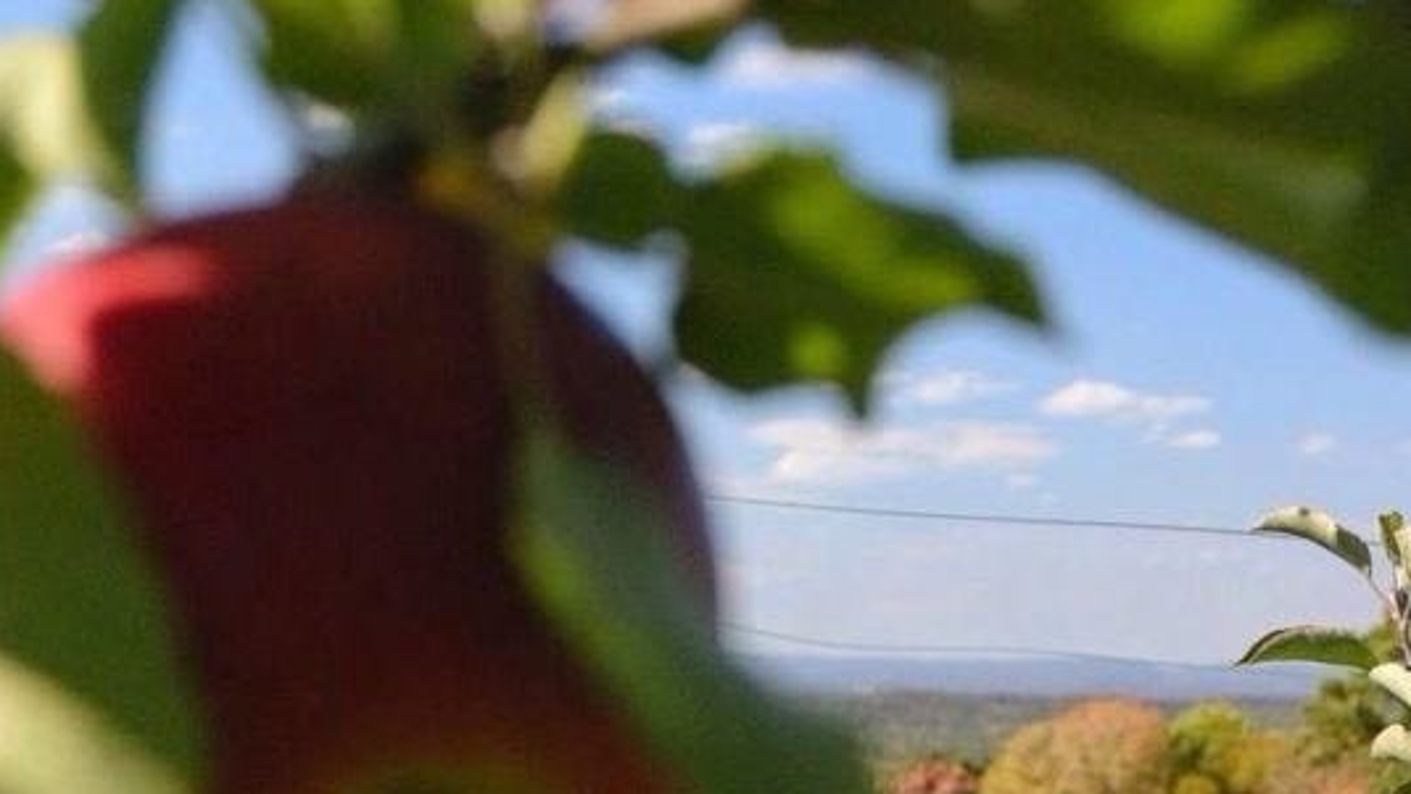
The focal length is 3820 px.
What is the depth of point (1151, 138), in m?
0.389
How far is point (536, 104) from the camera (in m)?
0.392
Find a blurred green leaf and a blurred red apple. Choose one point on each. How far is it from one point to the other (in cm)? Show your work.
Blurred green leaf: pixel (789, 259), depth ≈ 39.5 cm
Blurred red apple: pixel (370, 605), depth ≈ 38.9 cm
Offset in the image plane ≈ 5.6 cm
Depth offset = 39.5 - 38.9 = 0.6 cm
Straight-line distance = sqrt(offset in the image plane^2 + depth offset^2) = sqrt(5.6^2 + 0.6^2) = 5.6 cm
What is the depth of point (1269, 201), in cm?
39.0
